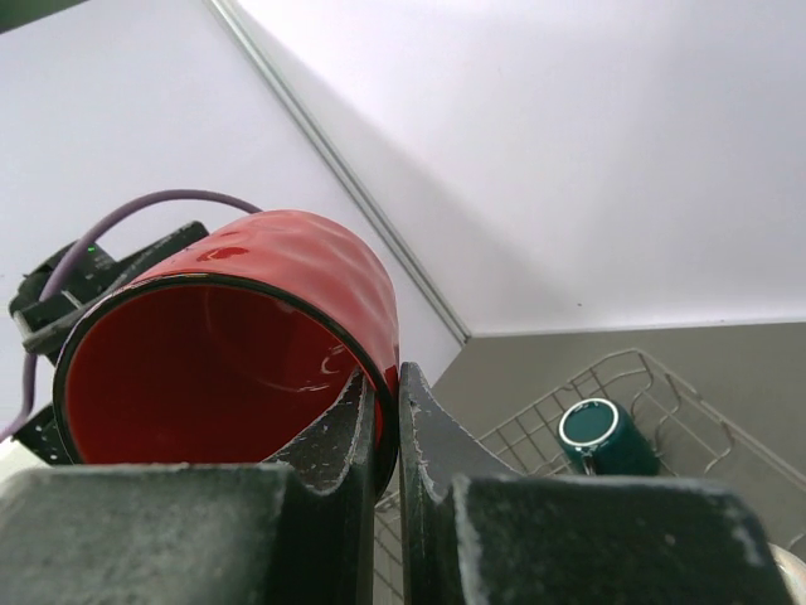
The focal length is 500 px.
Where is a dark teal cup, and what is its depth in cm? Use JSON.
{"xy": [600, 437], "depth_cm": 53.0}
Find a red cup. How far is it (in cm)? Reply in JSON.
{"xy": [228, 347], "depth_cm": 18.7}
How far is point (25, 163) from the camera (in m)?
0.730
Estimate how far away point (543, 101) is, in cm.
65.9
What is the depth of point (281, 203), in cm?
94.5
